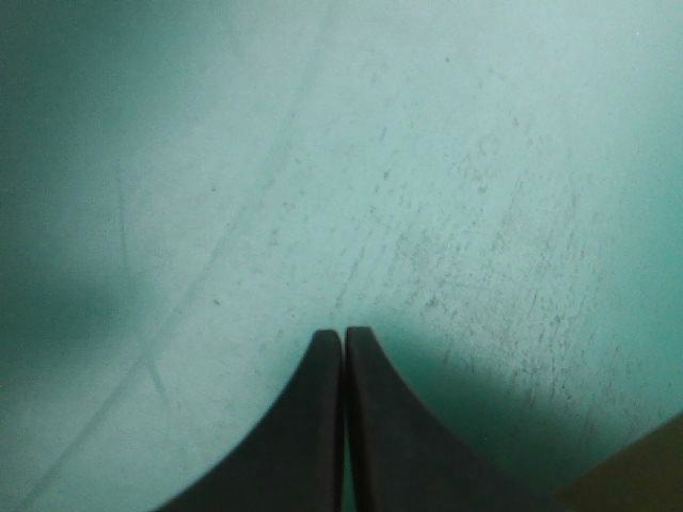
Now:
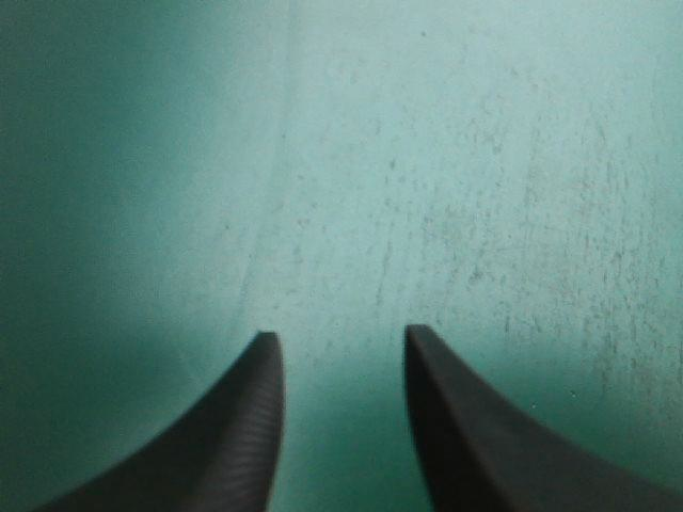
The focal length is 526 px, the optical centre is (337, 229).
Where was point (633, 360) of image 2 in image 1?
[544, 418]
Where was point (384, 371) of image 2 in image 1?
hidden
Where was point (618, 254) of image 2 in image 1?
[558, 318]
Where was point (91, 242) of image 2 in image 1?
[69, 164]
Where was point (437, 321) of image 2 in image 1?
[385, 337]
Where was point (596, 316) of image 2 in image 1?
[524, 370]
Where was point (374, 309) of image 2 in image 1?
[331, 310]
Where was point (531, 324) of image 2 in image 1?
[467, 363]
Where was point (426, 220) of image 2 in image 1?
[402, 237]
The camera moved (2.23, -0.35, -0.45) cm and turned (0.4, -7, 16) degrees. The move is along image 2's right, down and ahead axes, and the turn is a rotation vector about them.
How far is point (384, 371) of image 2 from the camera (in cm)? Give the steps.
In image 1: hidden, so can't triangulate
Estimated depth ~ 26.7 cm
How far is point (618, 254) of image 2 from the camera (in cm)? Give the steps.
In image 1: (558, 318)
Lens distortion: small
Corrected for the turn = (558, 318) rotated by (-0.4, 7, -16) degrees = (656, 250)
Parallax in x = 656 - 618 = 38 px
Pixels from centre = 656 - 337 = 319 px
Depth = (focal length * move right - pixels from centre * move ahead) / parallax = (526 * 2.23 - 319 * (-0.45)) / 38 = (1172.98 - (-143.55)) / 38 = 1316.53 / 38 = 34.6 cm
